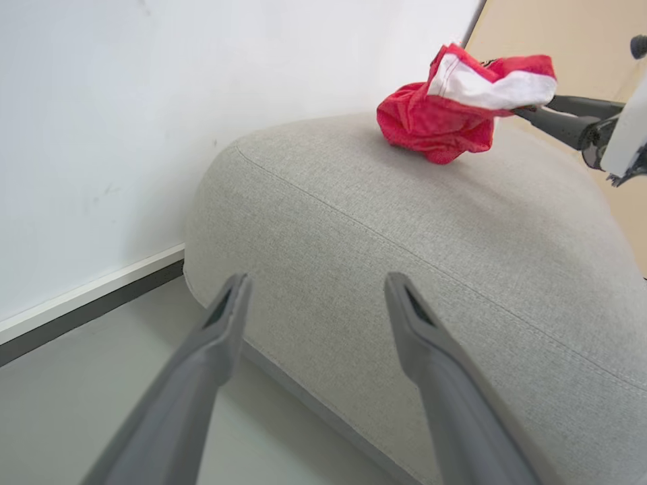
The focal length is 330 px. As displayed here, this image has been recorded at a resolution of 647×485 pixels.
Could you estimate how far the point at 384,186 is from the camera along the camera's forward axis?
359mm

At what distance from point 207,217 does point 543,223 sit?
0.388 metres

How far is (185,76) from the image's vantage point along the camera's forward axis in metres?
0.438

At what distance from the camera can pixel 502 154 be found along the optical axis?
21.29 inches

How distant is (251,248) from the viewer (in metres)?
0.367

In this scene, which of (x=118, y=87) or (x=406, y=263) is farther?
(x=118, y=87)

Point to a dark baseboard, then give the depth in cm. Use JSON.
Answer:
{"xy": [28, 341], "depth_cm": 41.9}

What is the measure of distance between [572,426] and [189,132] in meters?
0.564

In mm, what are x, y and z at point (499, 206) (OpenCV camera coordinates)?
(199, -41, 381)

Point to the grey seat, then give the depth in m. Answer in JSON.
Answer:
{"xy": [416, 236], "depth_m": 0.320}

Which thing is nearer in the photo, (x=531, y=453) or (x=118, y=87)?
(x=531, y=453)

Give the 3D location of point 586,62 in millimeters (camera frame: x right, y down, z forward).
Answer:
(900, -617, 1147)

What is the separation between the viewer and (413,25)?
3.058 ft

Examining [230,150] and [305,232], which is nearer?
[305,232]

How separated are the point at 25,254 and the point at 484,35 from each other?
5.066ft

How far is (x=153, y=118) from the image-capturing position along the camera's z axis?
429 mm

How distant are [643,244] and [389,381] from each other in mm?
1447

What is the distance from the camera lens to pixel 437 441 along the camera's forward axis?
0.071 metres

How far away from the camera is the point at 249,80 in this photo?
539 mm
